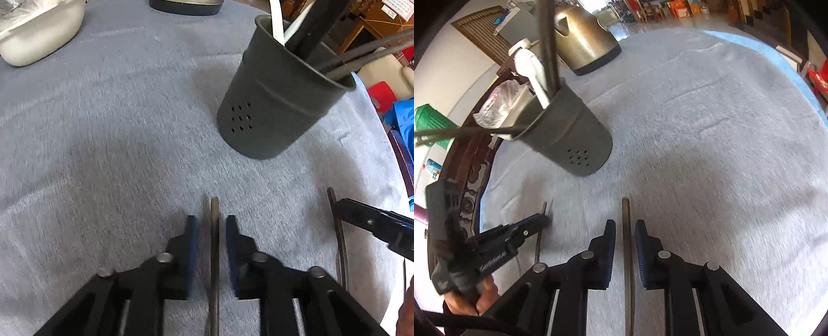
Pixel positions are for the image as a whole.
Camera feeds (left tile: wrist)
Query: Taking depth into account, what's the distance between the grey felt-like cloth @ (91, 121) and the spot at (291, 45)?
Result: 7.5 inches.
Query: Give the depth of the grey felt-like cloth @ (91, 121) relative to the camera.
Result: 6.4 inches.
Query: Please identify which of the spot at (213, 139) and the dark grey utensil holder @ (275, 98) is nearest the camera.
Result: The dark grey utensil holder @ (275, 98).
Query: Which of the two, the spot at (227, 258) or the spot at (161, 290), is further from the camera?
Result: The spot at (227, 258).
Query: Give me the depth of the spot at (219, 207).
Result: 5.9 inches.
